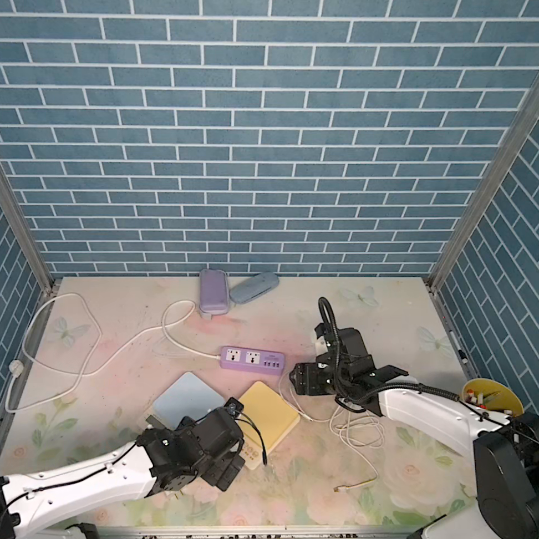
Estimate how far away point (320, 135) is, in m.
0.923
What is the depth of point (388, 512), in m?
0.828
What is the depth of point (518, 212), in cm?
93.3
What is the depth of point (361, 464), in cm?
88.7
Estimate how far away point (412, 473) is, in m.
0.875
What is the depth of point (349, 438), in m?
0.907
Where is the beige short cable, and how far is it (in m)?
(371, 480), 0.860 m
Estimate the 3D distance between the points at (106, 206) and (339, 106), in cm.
61.1
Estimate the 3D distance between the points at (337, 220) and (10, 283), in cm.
88.7
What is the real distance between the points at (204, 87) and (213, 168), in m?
0.182
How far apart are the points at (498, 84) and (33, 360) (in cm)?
123.4
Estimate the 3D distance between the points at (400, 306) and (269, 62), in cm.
74.8
